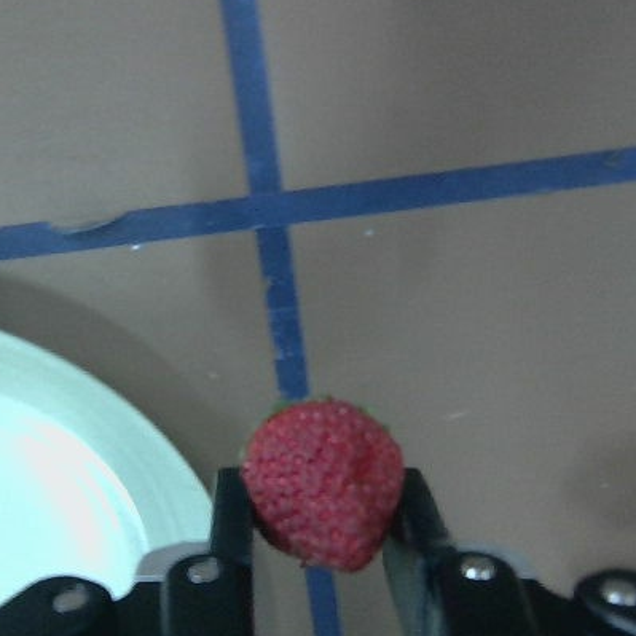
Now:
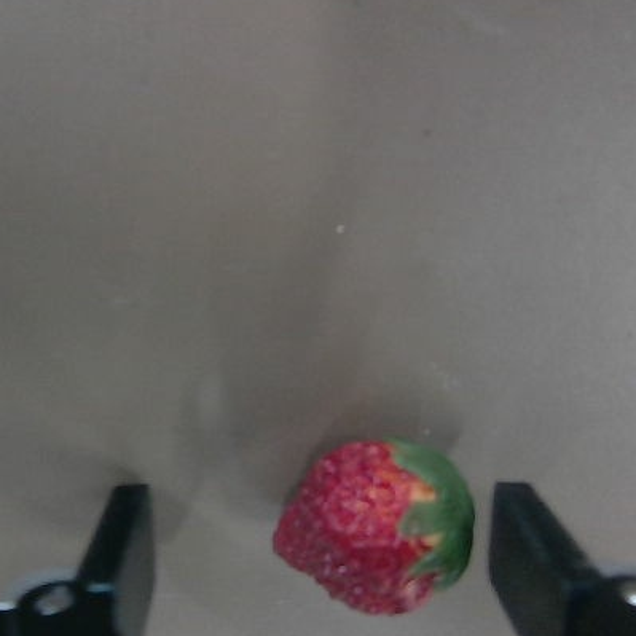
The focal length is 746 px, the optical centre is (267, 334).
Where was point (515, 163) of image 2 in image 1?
out of view
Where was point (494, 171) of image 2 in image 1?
out of view
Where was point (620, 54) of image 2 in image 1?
out of view
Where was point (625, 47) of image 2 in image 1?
out of view
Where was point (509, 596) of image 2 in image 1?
on the gripper
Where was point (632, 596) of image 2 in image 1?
on the gripper
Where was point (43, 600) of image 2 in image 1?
on the gripper
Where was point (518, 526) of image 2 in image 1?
on the gripper
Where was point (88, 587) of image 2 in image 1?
on the gripper
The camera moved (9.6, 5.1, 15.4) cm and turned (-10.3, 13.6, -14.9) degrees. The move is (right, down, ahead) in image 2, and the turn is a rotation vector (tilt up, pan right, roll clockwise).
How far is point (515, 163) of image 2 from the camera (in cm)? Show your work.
Match in image 1: out of view, so can't triangulate
Estimated depth ≈ 11.7 cm
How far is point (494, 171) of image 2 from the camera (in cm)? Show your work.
Match in image 1: out of view, so can't triangulate
Estimated depth ≈ 11.7 cm
